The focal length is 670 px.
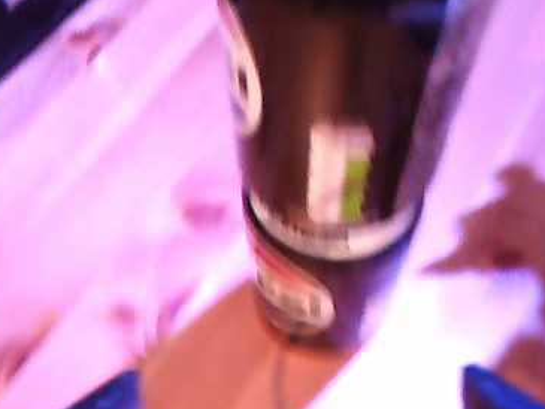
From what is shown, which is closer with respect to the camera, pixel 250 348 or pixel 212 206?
pixel 250 348

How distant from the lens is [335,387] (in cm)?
30.4

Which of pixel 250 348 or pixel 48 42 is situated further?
pixel 48 42

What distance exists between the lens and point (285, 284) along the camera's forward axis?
249 mm

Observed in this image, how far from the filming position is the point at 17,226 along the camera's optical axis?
352mm

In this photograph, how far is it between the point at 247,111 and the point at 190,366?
0.562ft

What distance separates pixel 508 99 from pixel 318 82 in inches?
10.73

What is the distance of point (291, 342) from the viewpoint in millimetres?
304

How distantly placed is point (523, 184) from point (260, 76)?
244 millimetres

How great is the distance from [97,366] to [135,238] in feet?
0.226

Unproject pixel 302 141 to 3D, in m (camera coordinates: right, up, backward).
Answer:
(0.007, 0.016, -0.167)

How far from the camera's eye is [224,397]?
0.992 feet

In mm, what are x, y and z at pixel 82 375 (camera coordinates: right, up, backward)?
(-88, -79, -310)

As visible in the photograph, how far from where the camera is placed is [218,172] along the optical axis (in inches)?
14.43

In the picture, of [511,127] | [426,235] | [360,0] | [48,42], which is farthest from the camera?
[48,42]

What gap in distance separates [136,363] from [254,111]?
0.182 metres

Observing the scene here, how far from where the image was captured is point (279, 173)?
186 millimetres

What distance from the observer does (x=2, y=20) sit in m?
0.383

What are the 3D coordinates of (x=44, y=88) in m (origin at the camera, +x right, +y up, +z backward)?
(-0.133, 0.067, -0.400)

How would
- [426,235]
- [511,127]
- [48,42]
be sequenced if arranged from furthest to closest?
[48,42]
[511,127]
[426,235]

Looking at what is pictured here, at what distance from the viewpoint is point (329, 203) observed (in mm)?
190

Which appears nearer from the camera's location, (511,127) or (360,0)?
(360,0)

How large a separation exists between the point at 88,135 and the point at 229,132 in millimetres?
79
